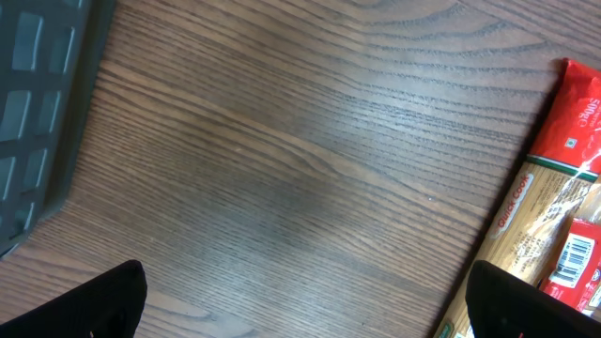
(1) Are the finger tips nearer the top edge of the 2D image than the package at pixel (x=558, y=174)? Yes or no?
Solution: No
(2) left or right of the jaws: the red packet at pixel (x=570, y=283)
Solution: right
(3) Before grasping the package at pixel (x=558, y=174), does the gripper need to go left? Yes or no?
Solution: No
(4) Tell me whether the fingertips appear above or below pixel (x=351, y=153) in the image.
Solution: Below
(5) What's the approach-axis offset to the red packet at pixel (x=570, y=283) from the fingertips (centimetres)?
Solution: 6.8
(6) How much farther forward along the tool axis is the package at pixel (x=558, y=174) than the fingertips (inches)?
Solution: 4.1
